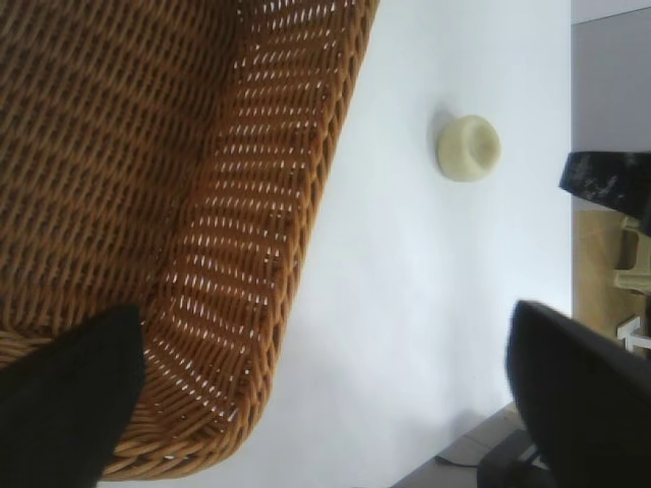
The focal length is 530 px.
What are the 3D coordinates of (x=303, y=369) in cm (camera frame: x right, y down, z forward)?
(-2.1, 10.2, 38.6)

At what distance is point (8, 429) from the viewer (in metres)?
0.075

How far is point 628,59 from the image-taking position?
0.874 metres

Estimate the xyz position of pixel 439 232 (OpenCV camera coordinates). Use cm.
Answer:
(10.1, 0.2, 49.0)

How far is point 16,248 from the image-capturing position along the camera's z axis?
0.241m

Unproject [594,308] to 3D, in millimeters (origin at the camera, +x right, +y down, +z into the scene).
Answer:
(1191, 355, 2399)

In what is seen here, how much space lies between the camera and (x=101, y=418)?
0.104 m

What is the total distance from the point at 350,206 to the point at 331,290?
0.217 ft

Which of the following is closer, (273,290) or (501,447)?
(273,290)

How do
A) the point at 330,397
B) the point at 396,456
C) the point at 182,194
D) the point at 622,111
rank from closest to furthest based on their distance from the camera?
the point at 182,194, the point at 330,397, the point at 396,456, the point at 622,111

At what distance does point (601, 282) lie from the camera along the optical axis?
2436 mm

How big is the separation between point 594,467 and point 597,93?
964mm

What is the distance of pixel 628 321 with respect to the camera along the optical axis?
2.659 meters

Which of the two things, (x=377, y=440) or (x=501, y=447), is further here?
(x=501, y=447)

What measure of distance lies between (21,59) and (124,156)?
61 mm

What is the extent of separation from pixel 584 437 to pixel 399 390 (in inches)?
15.08

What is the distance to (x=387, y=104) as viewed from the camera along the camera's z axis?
0.431m

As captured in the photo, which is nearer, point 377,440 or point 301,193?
point 301,193

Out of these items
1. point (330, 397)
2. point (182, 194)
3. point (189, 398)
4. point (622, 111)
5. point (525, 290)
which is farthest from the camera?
point (622, 111)

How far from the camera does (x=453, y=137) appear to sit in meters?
0.467

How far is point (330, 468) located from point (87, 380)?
35.1 centimetres

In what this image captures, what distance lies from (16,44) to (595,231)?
8.216 feet

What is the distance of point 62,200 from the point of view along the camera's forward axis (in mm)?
253
